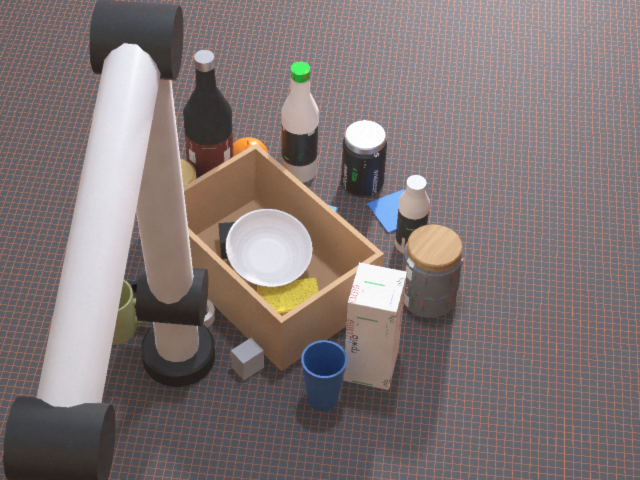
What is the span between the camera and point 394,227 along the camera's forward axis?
2248 mm

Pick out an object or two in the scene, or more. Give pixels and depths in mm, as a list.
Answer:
- jar [363, 158]: 2220 mm

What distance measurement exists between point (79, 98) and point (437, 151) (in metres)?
0.637

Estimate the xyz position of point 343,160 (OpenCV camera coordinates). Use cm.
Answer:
(3.8, -13.0, 225.8)

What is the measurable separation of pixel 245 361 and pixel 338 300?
16.5 centimetres

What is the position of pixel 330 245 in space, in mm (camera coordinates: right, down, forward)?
(16, 9, 2163)

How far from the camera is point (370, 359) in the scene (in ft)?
6.552

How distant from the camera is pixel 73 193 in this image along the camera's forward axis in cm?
228.6

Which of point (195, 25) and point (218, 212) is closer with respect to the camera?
point (218, 212)

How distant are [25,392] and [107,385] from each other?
120 mm

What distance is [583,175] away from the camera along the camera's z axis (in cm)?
233.6

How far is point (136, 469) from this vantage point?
1.949 meters

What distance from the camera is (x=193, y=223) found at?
2.203 meters

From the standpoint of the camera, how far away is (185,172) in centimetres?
217.2

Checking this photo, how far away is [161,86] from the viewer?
5.135ft

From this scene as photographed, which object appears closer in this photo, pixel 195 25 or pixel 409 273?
pixel 409 273

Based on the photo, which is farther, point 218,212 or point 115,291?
point 218,212

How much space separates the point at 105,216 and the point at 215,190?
0.786 meters
